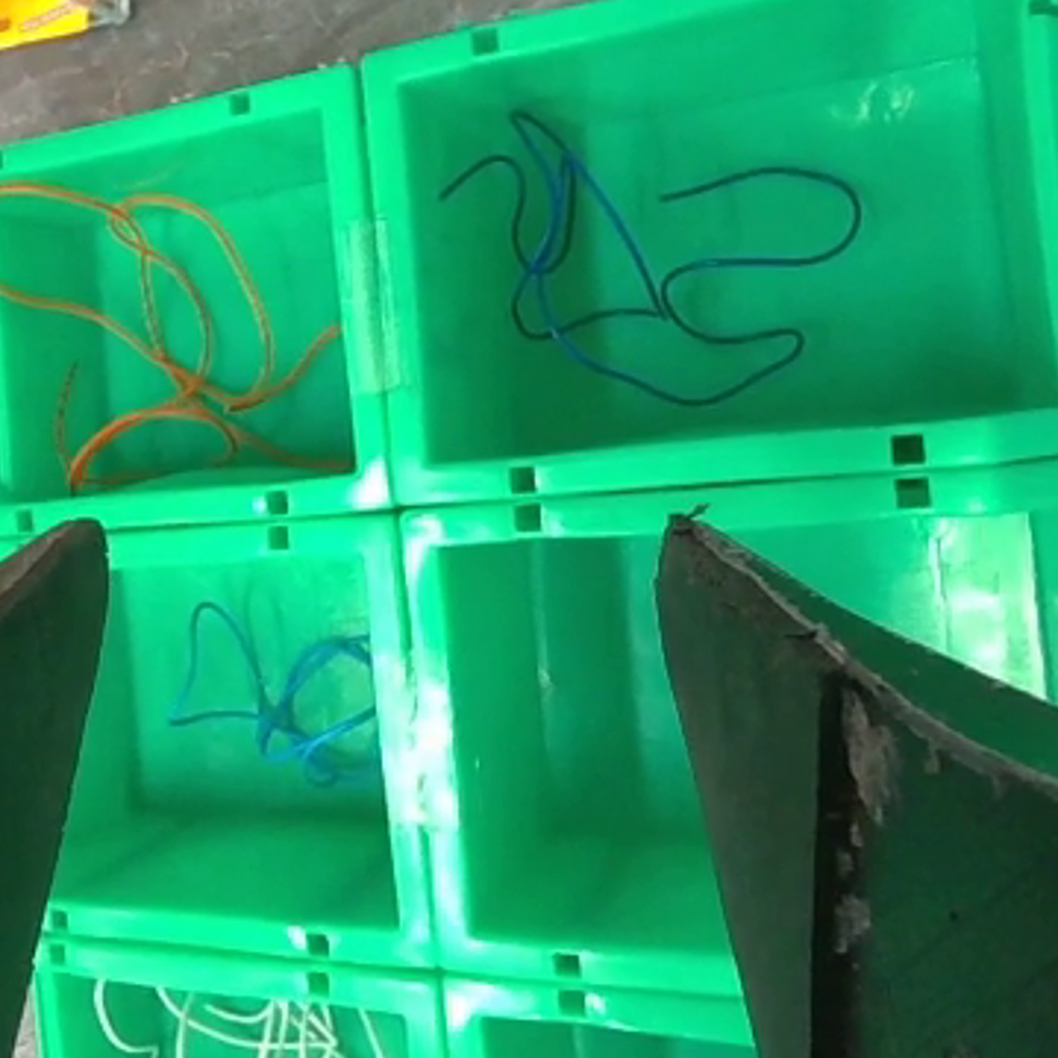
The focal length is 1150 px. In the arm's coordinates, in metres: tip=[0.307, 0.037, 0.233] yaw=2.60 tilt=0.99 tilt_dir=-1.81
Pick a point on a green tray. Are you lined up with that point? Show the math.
Green tray: at (924, 63)
Spot straight below the gripper: (619, 505)
Gap right in the picture ~ 0.071 m
Gap up in the picture ~ 0.120 m
Picture right, in the arm's axes = (cos(yaw), sin(yaw)) = (cos(2.60), sin(2.60)) = (-0.857, 0.516)
Picture up, in the arm's axes = (-sin(yaw), cos(yaw)) = (-0.516, -0.857)
Move = gap right * picture right + gap up * picture up = 0.071 * (-0.857, 0.516) + 0.120 * (-0.516, -0.857) = (-0.123, -0.066) m
Goal = tip + move = (0.307, 0.037) + (-0.123, -0.066) = (0.184, -0.029) m
Distance to move = sqrt((-0.123)**2 + (-0.066)**2) = 0.140 m
Lined up (within 0.02 m)? 0.140 >= 0.02, so no
